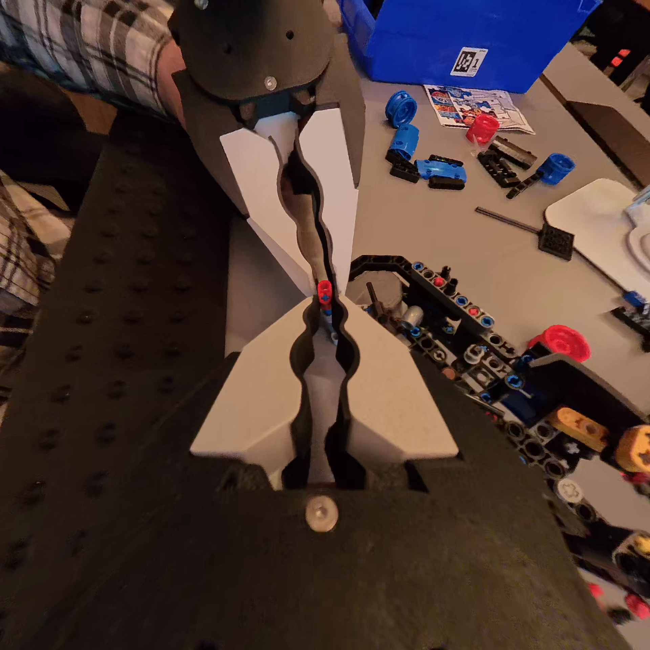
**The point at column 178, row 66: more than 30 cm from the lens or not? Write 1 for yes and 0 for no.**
0

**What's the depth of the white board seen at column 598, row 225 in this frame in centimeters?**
around 29.9 cm

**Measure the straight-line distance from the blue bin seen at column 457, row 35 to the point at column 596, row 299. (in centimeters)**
around 36.4 cm

